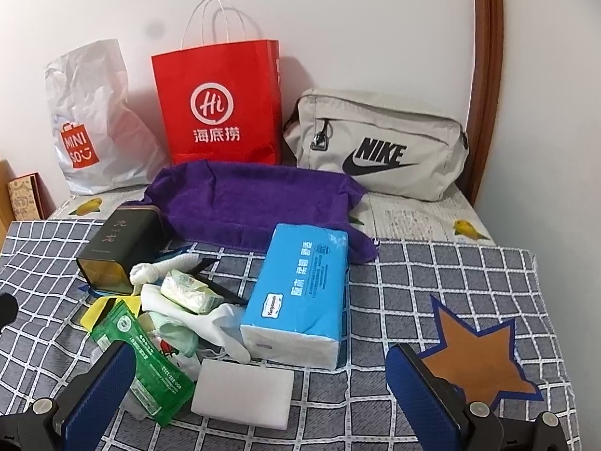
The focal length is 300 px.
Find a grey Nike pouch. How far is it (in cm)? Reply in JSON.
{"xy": [380, 143], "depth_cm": 47.1}
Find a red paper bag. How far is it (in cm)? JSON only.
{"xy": [221, 104], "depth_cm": 49.9}
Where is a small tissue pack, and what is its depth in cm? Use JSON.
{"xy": [189, 293], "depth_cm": 27.7}
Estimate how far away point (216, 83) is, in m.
0.47
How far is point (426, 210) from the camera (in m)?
0.48
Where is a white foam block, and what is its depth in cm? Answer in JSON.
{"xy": [245, 394], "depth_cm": 22.5}
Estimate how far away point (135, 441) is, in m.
0.22
